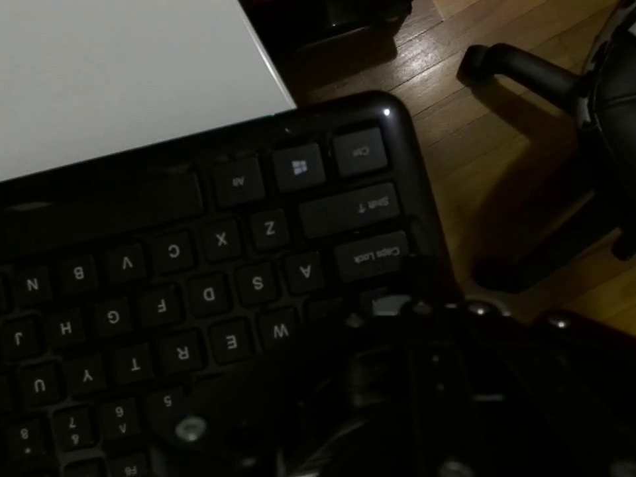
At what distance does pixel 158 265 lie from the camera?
188mm

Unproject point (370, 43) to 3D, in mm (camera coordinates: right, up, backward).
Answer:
(100, 375, -932)

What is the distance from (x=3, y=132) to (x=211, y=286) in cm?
11.5

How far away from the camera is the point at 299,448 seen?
10.4 cm

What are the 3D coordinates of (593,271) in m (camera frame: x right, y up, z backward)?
(0.533, -0.063, -0.926)

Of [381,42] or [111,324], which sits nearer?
[111,324]

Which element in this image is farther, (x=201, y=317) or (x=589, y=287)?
(x=589, y=287)

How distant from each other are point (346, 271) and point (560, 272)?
87.8 centimetres

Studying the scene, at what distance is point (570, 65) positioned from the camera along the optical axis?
2.989 feet

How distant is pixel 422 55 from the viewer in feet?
3.04

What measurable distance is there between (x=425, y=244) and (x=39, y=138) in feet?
0.55

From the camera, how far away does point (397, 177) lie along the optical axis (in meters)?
0.18

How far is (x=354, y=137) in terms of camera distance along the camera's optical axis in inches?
7.29

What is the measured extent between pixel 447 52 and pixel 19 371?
91.2 cm

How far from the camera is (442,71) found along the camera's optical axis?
3.034 ft

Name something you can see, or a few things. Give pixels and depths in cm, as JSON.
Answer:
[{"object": "keyboard", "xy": [103, 317], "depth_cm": 18.8}]

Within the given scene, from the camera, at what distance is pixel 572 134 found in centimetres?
91.6
